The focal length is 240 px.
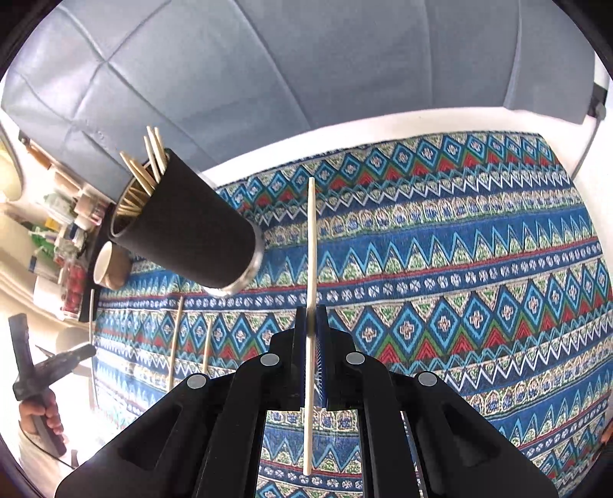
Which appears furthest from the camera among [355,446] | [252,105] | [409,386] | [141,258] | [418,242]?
[141,258]

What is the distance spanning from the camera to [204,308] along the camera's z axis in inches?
11.58

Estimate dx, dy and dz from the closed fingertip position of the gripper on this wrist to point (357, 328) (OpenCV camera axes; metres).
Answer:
(0.049, 0.033, 0.086)

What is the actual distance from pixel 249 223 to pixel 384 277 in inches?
6.80

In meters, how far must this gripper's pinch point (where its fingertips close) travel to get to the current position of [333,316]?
0.106

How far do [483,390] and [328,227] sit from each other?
0.800 feet

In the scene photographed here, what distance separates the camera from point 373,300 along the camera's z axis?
219mm

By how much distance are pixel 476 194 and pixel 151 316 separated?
511 mm

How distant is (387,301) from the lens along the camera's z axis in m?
0.213

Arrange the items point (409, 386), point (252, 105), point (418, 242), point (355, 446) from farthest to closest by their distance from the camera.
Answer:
point (252, 105) > point (418, 242) > point (355, 446) > point (409, 386)

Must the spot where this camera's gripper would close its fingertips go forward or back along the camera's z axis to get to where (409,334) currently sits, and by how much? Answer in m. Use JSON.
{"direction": "forward", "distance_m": 0.065}

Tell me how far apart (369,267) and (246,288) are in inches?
5.81

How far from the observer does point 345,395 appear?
69 millimetres

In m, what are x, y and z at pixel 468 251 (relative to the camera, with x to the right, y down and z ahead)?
(0.166, -0.004, 0.199)

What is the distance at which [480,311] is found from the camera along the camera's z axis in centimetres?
17.3

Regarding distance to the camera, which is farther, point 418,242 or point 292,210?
point 292,210

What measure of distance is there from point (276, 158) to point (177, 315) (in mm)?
289

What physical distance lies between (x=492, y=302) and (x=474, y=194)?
126mm

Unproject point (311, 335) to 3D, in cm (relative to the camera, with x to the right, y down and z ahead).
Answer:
(0.3, 4.0, 11.3)

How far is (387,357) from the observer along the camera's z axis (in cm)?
19.2

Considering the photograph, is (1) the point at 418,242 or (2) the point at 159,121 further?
(2) the point at 159,121

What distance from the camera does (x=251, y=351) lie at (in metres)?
0.244

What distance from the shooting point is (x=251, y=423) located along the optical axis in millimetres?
50

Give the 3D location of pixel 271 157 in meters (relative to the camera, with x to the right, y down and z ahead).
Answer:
(-0.056, -0.161, 0.362)

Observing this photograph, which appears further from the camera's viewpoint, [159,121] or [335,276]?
[159,121]

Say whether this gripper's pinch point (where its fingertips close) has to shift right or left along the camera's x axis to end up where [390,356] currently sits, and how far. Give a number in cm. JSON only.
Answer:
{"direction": "right", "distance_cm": 7.6}

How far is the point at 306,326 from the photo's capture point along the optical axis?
10.9 cm
